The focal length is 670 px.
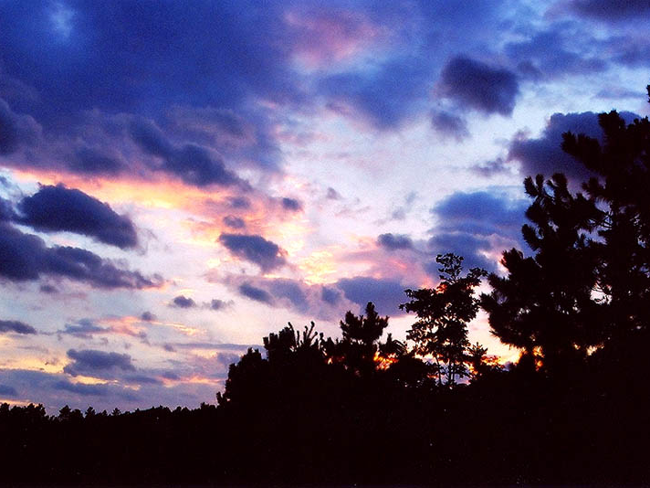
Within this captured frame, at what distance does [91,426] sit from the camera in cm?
1543

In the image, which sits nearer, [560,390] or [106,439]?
[106,439]

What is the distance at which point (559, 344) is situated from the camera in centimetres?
2571

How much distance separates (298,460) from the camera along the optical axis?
15.2 meters

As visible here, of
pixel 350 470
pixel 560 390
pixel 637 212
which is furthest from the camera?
pixel 637 212

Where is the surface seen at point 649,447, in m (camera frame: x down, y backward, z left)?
(4.90, -16.23, -7.83)

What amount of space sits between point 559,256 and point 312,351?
10.2 meters

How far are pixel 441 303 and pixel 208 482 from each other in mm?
26565

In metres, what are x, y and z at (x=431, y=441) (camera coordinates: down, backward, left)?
(4.57, -15.55, -2.46)

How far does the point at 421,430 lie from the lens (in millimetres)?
15478

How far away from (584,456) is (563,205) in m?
13.2

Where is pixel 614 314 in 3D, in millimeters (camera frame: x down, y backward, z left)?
(2485, -23613, -10175)

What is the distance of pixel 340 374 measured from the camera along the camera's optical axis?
105ft

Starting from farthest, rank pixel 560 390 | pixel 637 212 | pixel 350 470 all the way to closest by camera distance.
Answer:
pixel 637 212 > pixel 560 390 > pixel 350 470

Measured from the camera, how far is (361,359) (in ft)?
133

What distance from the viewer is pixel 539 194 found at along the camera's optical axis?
28194mm

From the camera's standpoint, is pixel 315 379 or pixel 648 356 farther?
pixel 315 379

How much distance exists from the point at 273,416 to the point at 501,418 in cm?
574

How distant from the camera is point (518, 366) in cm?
2203

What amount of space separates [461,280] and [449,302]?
1.63m

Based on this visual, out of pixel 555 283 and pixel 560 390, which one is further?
pixel 555 283

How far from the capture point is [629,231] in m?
24.5

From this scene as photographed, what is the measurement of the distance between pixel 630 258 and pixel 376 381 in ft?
53.6
